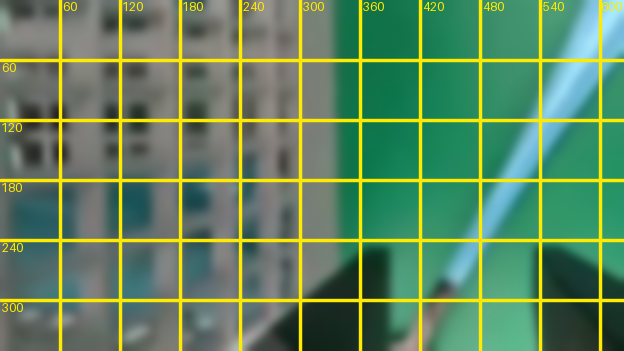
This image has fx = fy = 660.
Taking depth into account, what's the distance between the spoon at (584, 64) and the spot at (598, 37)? approx 6 millimeters
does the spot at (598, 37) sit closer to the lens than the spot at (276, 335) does no
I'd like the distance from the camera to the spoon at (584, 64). 125 millimeters, roughly.
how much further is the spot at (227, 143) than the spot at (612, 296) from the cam Roughly 38 millimeters farther from the camera.
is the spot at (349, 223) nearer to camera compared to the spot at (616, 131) no
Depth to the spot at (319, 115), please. About 145 millimeters from the camera.
